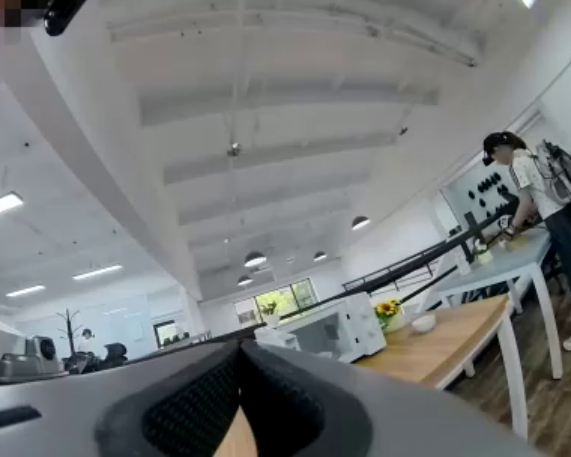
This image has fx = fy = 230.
- Which is closer to the camera if you compare the spot at pixel (295, 26) and the spot at pixel (353, 131)?
- The spot at pixel (295, 26)
- is the microwave @ (329, 329) nearer to camera compared to the spot at pixel (227, 38)
- Yes
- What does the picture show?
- It is a tilted, wide-angle view of a bright white room with tables, hanging lamps and a person standing at a table on the right.
- Find the depth of the spot at pixel (221, 80).
- 2.3 metres
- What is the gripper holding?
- Nothing that can be seen.
- From the viewpoint of this shot, is the spot at pixel (247, 298) under 10 metres away?
- Yes
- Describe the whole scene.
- A wide-angle camera looks up across a large white room with ceiling beams, strip lights and dome-shaped hanging lamps. On the right, a person in a dark cap and white top leans over a table, and nearer the camera a wooden tabletop holds yellow flowers, a white bowl and a white box-like appliance. Dark gripper parts fill the bottom of the view, and there are windows in the background.
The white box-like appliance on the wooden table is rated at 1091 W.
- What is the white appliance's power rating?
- The white appliance is rated at 1091 W.
